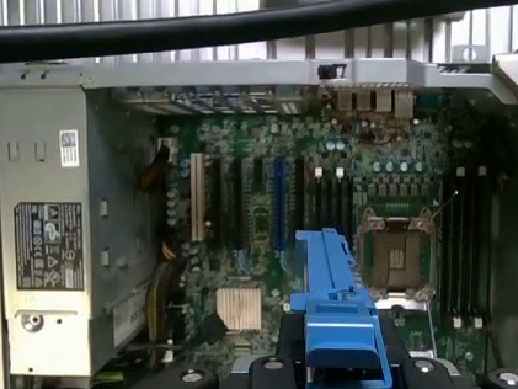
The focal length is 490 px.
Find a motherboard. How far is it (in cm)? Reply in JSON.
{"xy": [400, 185], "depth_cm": 47.5}
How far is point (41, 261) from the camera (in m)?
0.35
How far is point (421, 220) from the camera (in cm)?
47.8
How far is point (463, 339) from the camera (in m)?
0.49
